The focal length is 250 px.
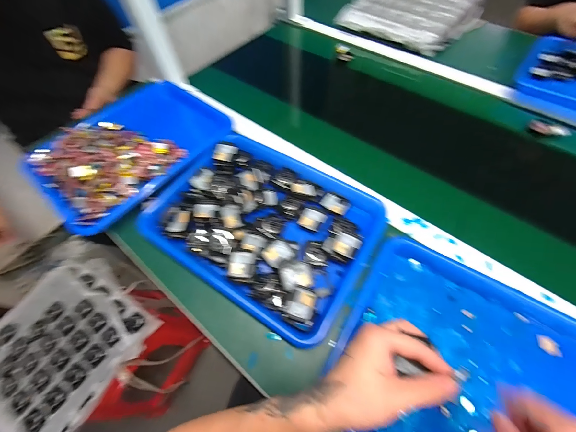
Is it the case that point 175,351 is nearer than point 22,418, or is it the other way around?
point 22,418

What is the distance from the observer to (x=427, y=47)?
2.063ft

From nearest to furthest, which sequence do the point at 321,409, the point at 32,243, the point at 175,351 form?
the point at 321,409, the point at 175,351, the point at 32,243

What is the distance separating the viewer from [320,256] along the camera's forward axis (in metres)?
0.378

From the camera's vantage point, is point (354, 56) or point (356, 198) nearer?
point (356, 198)

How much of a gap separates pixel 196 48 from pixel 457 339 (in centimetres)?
138.2

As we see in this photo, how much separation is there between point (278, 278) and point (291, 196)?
144 mm

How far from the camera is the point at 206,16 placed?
111.7 centimetres

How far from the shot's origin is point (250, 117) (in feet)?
2.120

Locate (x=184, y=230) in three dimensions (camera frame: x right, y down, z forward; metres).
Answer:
(-0.164, 0.022, 0.404)

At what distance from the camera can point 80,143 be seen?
18.10 inches

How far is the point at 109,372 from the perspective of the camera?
0.575 meters

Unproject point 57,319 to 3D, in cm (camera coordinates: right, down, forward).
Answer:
(-56.0, 25.1, 61.8)

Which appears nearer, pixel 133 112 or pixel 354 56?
pixel 133 112

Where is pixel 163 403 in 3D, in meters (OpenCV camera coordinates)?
(-0.393, 0.593, 0.804)

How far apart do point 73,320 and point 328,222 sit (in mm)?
680

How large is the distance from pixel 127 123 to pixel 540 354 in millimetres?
806

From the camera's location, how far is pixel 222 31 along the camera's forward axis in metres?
1.202

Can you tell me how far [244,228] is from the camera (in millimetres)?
399

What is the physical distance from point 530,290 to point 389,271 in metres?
0.196

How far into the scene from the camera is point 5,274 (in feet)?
3.474

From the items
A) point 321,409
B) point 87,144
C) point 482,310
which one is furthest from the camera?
point 87,144

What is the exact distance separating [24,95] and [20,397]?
31.25 inches
